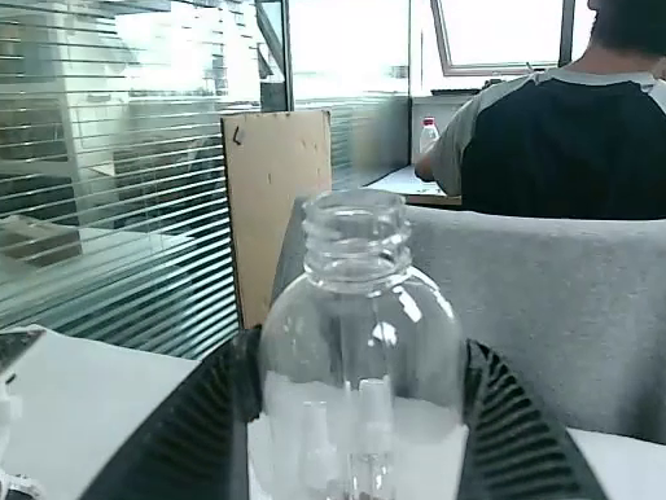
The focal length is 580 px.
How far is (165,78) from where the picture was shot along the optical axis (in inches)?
50.64

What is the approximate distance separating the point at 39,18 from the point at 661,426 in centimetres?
112.2

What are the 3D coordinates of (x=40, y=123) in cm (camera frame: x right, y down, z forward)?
(-50.5, -21.9, 105.3)

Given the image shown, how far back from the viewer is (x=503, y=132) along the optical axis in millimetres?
917

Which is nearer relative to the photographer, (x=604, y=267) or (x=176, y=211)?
(x=604, y=267)

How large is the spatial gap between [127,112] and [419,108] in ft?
5.745

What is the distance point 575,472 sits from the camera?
8.4 centimetres

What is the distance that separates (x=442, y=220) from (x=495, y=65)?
7.140 ft

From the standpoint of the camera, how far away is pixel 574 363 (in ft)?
1.995

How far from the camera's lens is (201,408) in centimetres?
10.4

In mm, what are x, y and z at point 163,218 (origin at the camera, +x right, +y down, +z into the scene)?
(-368, -69, 1304)

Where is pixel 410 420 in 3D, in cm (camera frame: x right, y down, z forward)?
(1.6, 3.6, 12.1)

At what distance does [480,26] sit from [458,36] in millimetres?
104

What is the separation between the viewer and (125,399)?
26.04 inches

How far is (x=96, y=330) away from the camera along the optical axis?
116.3cm

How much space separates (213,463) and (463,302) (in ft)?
1.840

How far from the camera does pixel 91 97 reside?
1137 mm

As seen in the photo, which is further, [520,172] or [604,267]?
[520,172]

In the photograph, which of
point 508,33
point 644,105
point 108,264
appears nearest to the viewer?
point 644,105

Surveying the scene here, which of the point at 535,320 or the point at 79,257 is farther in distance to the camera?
the point at 79,257

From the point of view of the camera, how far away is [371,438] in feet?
0.398

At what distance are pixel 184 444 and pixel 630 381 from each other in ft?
2.022

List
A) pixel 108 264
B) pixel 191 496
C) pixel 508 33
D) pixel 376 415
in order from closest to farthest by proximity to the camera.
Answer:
pixel 191 496 → pixel 376 415 → pixel 108 264 → pixel 508 33
